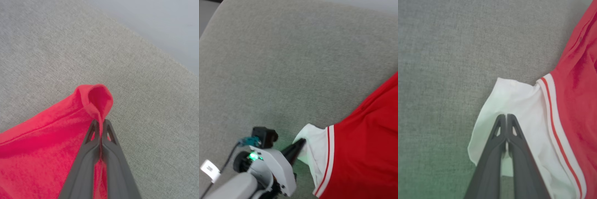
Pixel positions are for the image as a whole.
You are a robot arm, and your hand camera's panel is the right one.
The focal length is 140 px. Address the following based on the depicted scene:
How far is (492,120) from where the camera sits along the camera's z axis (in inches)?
4.40

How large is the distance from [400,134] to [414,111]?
0.018 meters

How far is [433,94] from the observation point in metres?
0.113

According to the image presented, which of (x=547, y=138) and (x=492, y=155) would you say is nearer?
(x=492, y=155)

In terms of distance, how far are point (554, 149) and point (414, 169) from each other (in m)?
0.118

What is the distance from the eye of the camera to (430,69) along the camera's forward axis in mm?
116

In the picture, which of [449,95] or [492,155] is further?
[449,95]

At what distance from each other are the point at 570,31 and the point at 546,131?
0.468ft

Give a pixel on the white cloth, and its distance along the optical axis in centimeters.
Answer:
(520, 102), 12.2 centimeters

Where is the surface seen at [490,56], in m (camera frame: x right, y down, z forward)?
(-0.007, -0.042, 0.133)

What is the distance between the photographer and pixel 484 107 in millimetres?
114

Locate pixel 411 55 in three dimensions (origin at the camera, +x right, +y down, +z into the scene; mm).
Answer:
(-71, -36, 116)

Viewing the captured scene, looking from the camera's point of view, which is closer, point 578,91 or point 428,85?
point 428,85

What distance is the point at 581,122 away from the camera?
0.146m

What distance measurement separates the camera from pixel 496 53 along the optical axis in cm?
13.5

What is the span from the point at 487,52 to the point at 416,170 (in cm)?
11.3

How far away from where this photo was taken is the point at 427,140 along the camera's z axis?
0.349 feet

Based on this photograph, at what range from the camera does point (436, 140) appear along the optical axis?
108mm
